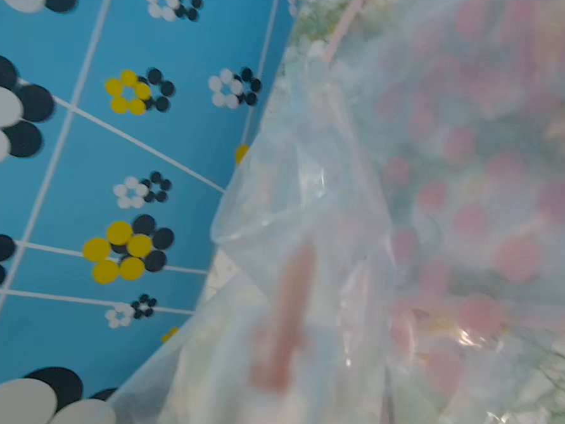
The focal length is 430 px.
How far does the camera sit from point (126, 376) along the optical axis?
0.571 m

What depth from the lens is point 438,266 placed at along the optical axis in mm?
289

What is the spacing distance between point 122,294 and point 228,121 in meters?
0.240

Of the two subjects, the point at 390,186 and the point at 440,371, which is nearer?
the point at 440,371

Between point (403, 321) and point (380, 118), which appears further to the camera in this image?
point (380, 118)

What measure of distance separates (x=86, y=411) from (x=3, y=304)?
0.536 ft

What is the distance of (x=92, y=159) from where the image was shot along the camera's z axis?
0.499 m

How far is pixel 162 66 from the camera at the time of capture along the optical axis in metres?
0.514

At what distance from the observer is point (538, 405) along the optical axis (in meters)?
0.217

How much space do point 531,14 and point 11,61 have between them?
1.502 ft

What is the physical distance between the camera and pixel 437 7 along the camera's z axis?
0.358 metres

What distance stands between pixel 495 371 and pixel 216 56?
45.2 cm

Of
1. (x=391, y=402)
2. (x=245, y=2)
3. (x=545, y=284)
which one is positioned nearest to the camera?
(x=545, y=284)

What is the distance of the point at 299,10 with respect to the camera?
581mm

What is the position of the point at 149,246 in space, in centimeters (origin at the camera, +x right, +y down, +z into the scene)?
(-15.9, 4.1, 55.0)

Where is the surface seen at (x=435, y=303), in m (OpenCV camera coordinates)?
(0.108, 0.060, 0.283)

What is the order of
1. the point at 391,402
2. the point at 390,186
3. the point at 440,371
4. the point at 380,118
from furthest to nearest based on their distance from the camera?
the point at 380,118, the point at 390,186, the point at 391,402, the point at 440,371

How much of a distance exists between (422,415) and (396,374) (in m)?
0.032

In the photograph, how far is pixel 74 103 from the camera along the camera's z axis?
480 mm

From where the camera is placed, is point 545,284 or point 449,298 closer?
point 545,284

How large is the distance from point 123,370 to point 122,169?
0.241 metres

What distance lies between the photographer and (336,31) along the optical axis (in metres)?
0.462

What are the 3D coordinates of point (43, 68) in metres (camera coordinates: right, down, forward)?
(-0.230, -0.130, 0.461)
